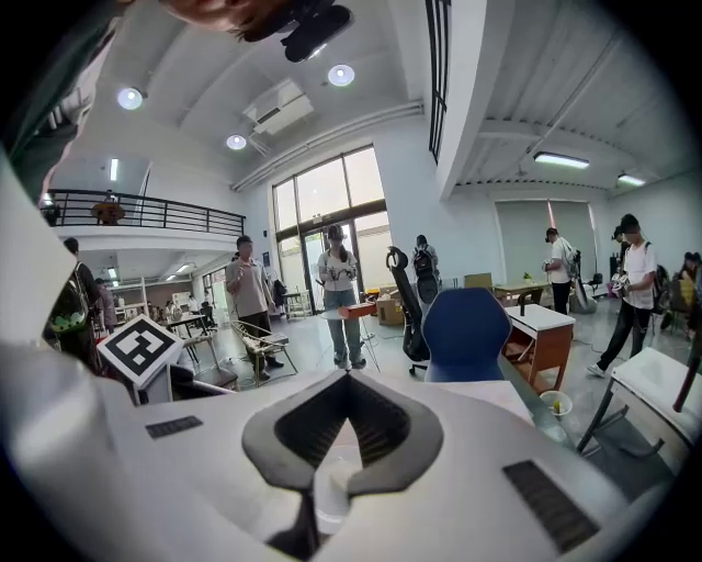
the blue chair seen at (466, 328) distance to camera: 73cm
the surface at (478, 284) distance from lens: 279cm
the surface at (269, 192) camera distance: 444cm
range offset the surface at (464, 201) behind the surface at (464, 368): 205cm
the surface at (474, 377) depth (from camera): 64cm
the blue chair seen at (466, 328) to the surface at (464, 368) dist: 21cm
